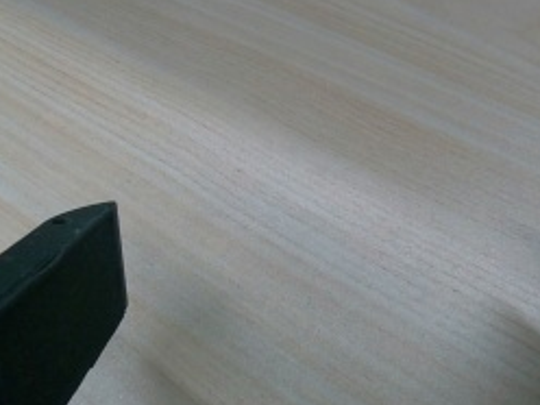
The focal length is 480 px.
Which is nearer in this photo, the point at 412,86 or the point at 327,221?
the point at 327,221

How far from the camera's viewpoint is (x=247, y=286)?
113 millimetres

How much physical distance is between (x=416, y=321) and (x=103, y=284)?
0.218ft

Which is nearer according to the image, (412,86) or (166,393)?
(166,393)

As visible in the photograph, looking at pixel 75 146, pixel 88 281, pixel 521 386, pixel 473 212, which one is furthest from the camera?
pixel 75 146

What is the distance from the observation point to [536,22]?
15.0 centimetres

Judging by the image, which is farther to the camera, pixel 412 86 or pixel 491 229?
pixel 412 86

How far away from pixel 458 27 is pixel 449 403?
0.386 feet

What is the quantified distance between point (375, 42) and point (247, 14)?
46 mm

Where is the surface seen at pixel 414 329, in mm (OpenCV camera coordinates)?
(32, 28, 104)

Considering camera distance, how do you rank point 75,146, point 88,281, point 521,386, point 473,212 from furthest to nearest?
1. point 75,146
2. point 473,212
3. point 521,386
4. point 88,281

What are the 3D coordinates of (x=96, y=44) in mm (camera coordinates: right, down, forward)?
(-58, -53, 161)

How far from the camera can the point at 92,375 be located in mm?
106

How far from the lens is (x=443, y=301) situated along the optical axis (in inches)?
4.20

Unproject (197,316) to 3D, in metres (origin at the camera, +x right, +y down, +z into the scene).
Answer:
(-0.016, 0.026, 0.110)

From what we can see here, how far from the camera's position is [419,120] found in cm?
13.3

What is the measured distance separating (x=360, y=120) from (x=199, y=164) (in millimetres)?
48

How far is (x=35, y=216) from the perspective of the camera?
0.128 m

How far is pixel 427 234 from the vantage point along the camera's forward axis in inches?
4.55

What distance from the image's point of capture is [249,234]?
120mm

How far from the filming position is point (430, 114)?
0.134 meters

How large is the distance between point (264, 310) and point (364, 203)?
37 mm

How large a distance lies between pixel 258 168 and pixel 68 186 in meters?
0.052
